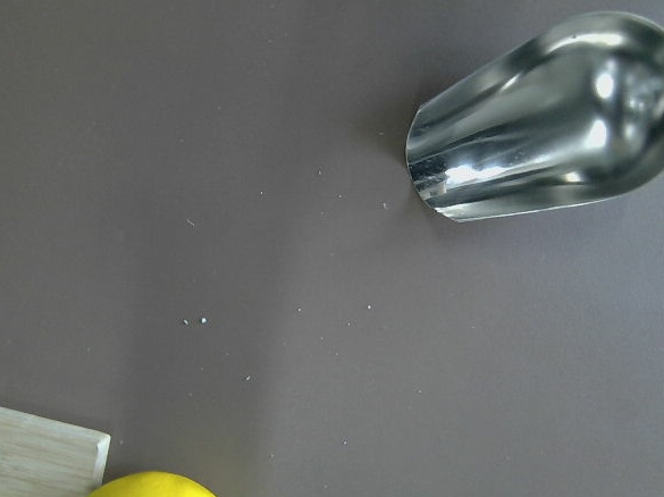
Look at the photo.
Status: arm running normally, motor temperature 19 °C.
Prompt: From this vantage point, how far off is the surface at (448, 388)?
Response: 32.9 centimetres

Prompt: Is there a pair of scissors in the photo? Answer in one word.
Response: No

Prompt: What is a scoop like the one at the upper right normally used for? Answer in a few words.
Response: Scooping up dry, loose goods.

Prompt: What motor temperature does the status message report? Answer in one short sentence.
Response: The reported motor temperature is 19 °C.

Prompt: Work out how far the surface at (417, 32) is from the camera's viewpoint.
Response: 31.7 centimetres

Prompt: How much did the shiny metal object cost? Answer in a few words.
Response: The photo can't show that.

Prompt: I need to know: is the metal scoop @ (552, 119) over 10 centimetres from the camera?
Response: yes

